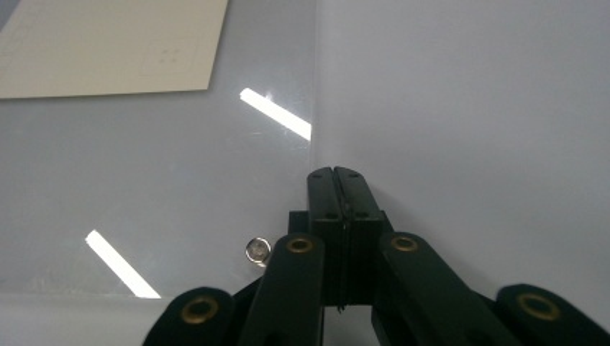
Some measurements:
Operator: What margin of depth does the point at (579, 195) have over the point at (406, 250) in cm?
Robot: 3.8
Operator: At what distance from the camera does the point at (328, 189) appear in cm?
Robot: 8.8
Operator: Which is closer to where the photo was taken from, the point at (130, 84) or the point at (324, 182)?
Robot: point at (324, 182)
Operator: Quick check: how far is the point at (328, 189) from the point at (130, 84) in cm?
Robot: 12.6
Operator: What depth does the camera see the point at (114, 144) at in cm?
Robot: 14.1
